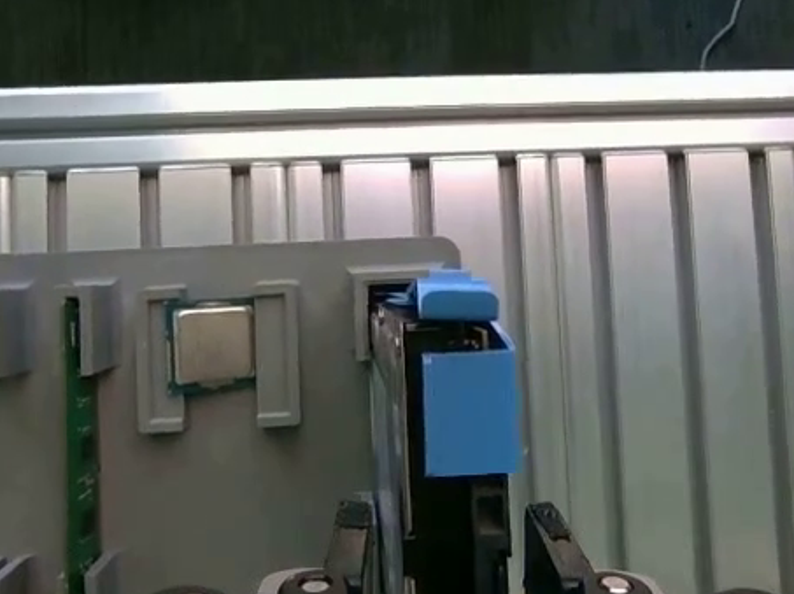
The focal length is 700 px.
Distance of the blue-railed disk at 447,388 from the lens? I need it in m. About 0.146m from the camera.
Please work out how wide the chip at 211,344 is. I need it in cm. I'd put it at 3.2cm.
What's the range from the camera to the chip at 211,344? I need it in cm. I'd estimate 28.1cm.
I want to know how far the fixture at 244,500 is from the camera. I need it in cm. The camera is 28.6cm from the fixture at 244,500.
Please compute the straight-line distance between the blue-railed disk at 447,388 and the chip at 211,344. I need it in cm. Around 16.1cm.
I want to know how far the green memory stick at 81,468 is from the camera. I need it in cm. 26.6cm, roughly.
